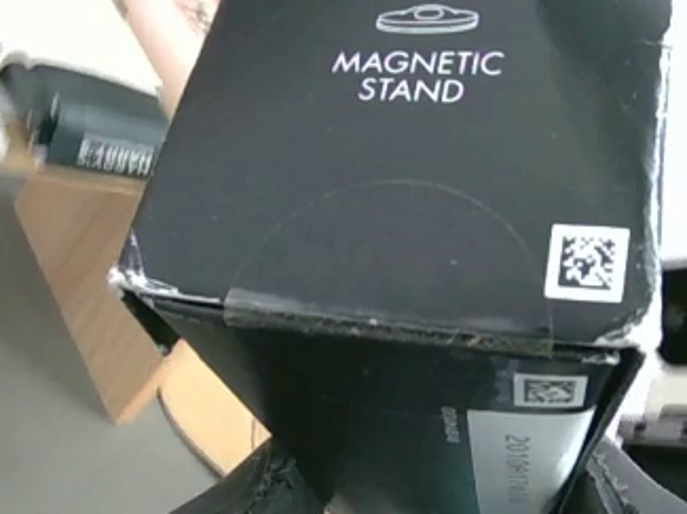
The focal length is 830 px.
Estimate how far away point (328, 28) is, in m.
0.089
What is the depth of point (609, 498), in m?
0.103
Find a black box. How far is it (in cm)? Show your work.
Location: (398, 223)
Edges: (162, 158), (658, 187)
Apparent size = √((658 - 162)² + (187 - 158)²) = 497 px
Actual size ≈ 4.9 cm
Depth = focal length × actual size / apparent size = 830 × 4.9 / 497 = 8.2 cm
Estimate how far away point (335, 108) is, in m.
0.083
